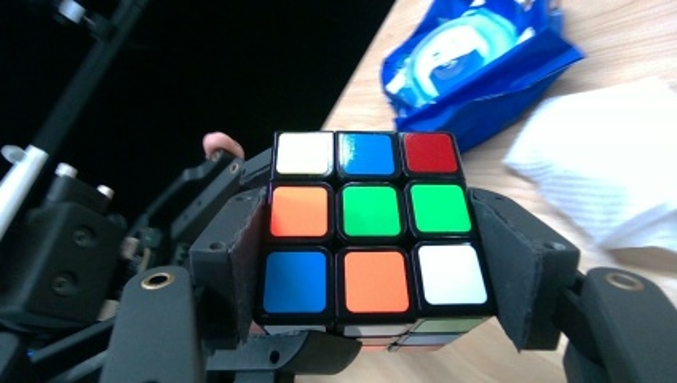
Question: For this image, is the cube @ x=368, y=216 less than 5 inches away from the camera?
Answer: Yes.

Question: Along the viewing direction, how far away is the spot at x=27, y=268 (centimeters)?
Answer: 11.2 centimeters.

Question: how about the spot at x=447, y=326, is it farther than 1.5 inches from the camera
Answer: Yes.

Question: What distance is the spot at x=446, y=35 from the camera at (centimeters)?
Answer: Around 28.5 centimeters.

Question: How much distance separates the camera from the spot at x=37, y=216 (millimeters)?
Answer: Around 122 millimeters.

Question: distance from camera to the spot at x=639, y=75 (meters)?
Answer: Around 0.179 meters.

